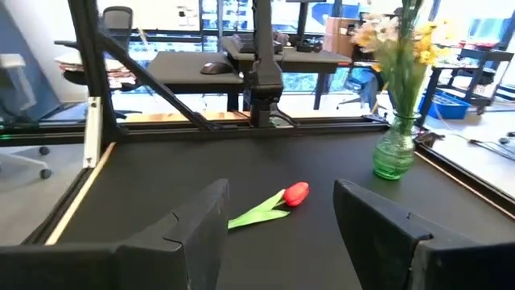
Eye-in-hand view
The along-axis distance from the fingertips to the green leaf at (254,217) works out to 233 mm.
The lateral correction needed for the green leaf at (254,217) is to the left.
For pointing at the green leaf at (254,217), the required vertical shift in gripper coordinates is down.
